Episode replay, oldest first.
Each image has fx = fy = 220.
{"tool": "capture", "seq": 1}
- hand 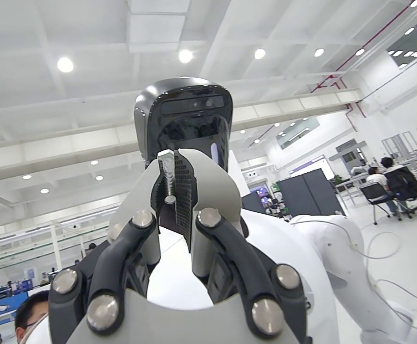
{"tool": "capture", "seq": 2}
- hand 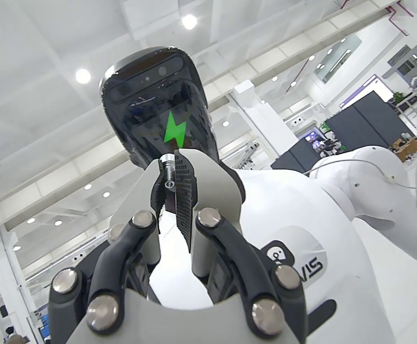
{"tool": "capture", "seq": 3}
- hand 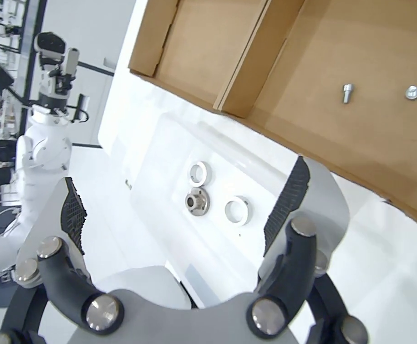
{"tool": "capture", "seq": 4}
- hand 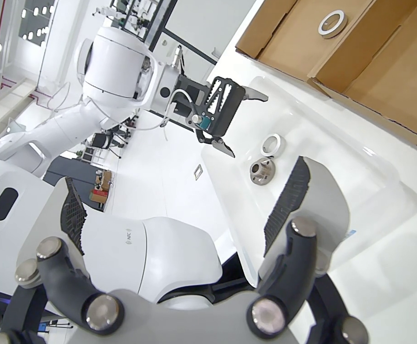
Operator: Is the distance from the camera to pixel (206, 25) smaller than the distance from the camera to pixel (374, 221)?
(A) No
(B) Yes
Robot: (A) No
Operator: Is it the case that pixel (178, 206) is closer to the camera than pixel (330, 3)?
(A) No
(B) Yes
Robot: (A) No
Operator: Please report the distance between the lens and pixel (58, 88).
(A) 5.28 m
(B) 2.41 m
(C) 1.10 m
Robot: (A) 5.28 m
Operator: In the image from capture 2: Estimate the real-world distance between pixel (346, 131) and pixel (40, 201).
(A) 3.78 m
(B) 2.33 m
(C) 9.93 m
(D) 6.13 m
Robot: (D) 6.13 m
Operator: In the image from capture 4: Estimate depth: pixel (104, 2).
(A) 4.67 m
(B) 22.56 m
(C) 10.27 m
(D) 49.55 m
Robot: (A) 4.67 m
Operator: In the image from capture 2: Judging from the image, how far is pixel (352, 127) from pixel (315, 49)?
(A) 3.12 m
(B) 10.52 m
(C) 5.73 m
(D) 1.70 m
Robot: (A) 3.12 m
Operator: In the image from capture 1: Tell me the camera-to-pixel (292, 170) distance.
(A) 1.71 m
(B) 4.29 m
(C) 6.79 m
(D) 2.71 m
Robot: (C) 6.79 m
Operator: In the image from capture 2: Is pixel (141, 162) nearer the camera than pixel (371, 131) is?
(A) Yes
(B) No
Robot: (A) Yes
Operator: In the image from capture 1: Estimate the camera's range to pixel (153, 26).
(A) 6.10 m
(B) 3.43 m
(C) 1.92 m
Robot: (B) 3.43 m
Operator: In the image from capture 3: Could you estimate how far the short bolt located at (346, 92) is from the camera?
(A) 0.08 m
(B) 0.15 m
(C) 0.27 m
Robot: (C) 0.27 m
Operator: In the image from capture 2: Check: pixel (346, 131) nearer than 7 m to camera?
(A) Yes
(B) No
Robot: (A) Yes
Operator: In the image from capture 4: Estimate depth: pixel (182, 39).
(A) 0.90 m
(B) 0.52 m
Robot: (A) 0.90 m
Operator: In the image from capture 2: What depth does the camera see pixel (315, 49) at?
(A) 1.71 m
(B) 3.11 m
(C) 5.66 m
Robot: (C) 5.66 m
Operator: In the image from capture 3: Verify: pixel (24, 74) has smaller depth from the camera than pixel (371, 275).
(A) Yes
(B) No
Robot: (B) No
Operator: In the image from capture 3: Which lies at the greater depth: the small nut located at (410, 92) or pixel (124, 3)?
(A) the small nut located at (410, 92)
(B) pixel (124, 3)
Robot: (B) pixel (124, 3)
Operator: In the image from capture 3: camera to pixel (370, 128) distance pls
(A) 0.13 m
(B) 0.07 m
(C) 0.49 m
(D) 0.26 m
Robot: (D) 0.26 m
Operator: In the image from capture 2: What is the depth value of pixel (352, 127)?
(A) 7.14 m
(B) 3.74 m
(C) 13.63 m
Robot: (B) 3.74 m
